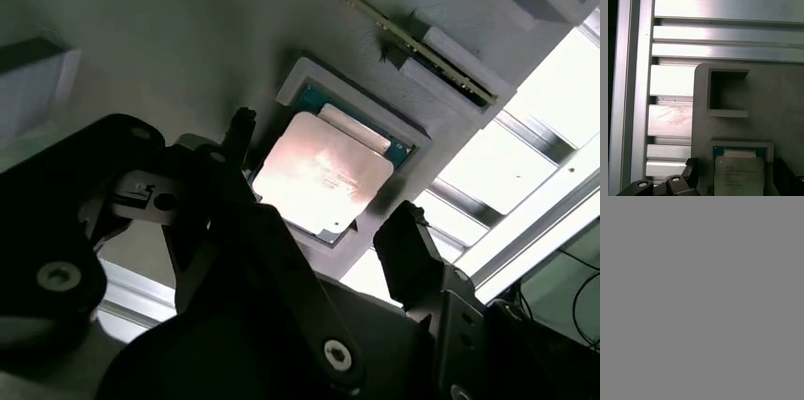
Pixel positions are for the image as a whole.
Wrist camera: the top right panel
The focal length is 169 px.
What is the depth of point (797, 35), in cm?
17.0
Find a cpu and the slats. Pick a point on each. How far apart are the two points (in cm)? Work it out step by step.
Cpu: at (738, 172), depth ≈ 14.1 cm
Slats: at (671, 81), depth ≈ 16.8 cm
Difference across the image ≈ 10.3 cm
Depth difference = 16.8 - 14.1 = 2.7 cm
Total distance = sqrt(difference across the image^2 + depth difference^2) = sqrt(10.3^2 + 2.7^2) = 10.6 cm
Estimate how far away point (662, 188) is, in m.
0.104
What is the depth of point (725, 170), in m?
0.142
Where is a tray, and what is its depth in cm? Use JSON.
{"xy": [781, 102], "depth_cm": 16.0}
